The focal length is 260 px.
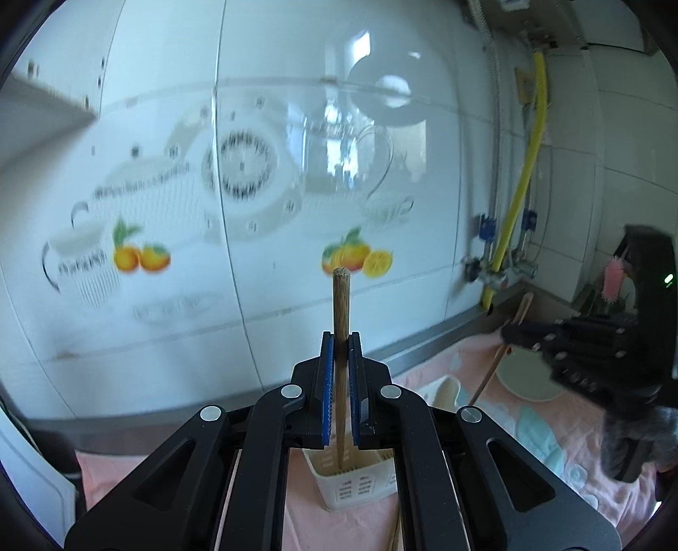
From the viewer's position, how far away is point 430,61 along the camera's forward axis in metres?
0.26

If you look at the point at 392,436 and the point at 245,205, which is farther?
the point at 245,205

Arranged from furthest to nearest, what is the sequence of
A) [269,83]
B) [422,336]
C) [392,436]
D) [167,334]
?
1. [422,336]
2. [167,334]
3. [269,83]
4. [392,436]

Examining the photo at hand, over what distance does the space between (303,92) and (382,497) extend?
0.49m

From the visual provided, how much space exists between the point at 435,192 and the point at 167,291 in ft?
1.15

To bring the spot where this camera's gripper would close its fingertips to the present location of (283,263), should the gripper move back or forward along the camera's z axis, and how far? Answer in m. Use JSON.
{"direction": "forward", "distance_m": 0.141}

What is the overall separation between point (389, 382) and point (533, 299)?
25.50 inches

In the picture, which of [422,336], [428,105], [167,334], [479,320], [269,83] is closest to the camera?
[269,83]

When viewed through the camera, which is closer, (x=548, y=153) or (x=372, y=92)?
(x=372, y=92)

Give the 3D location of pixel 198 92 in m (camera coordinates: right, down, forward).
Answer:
(-0.131, -0.166, 0.168)

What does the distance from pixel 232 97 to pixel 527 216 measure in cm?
51.7

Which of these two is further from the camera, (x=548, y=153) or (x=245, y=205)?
(x=548, y=153)

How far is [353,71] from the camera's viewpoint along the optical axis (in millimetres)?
224

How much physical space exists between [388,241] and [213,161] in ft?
0.73

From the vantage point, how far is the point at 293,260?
275mm

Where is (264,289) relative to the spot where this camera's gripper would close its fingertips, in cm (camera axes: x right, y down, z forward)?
(-8.2, -1.9, 14.0)

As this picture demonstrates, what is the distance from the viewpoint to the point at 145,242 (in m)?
0.20

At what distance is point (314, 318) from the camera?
0.31m

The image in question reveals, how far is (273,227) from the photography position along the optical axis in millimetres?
253

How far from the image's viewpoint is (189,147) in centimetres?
18.6

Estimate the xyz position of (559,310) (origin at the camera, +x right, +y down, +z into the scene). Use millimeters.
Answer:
(523, 87, 461)

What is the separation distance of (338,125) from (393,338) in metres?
0.31

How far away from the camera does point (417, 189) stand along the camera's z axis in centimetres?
31.7

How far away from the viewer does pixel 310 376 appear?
3.56 inches

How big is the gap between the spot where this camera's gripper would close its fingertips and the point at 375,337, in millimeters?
258

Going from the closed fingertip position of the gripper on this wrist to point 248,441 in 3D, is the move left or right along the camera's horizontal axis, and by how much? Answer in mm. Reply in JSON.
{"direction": "left", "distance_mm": 24}

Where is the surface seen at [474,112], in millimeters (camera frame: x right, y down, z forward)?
(211, -256, 318)
